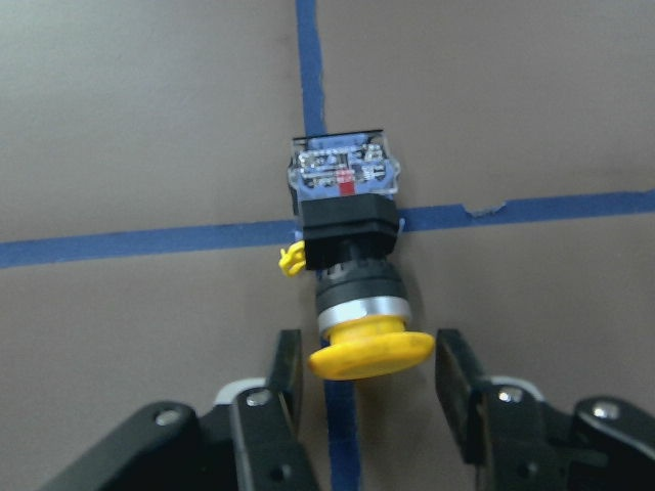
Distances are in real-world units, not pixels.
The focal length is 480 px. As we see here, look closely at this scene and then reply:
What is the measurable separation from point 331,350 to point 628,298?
0.373 feet

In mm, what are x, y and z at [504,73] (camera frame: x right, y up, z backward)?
(73, 74, -206)

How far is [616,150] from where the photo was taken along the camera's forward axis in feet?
0.634

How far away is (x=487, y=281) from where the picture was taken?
0.568 feet

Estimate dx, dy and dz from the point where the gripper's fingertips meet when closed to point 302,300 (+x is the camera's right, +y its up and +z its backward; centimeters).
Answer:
(-2.3, 1.9, -1.1)

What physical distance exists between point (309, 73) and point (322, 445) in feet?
0.485

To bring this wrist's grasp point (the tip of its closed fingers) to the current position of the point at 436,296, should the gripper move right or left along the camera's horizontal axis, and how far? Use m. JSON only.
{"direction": "right", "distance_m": 0.025}

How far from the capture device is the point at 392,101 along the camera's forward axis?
7.90 inches

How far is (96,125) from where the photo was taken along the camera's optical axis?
0.195 metres

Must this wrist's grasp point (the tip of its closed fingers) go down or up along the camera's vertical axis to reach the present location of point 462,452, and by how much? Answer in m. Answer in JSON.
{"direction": "down", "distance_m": 0.018}

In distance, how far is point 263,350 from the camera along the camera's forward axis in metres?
0.164

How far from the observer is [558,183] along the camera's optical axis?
0.188 meters

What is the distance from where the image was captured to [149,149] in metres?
0.191

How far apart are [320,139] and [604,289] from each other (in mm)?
115

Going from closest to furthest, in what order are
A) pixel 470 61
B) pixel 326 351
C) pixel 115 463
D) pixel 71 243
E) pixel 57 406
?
pixel 115 463 < pixel 326 351 < pixel 57 406 < pixel 71 243 < pixel 470 61

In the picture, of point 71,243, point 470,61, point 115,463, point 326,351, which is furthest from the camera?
point 470,61

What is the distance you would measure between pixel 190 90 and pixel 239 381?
12.2 centimetres

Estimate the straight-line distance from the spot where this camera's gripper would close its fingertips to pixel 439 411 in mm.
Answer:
28

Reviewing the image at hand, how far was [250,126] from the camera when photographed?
0.196 meters

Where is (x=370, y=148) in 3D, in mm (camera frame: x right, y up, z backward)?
(12, 32, -159)

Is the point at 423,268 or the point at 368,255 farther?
the point at 423,268

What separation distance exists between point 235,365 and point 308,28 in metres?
0.149

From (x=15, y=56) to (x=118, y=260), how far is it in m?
0.111

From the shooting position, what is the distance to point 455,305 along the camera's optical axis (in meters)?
0.170

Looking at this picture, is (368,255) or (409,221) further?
(409,221)

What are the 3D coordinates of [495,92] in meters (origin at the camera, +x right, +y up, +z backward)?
(0.068, 0.064, -0.203)

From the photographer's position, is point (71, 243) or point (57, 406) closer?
point (57, 406)
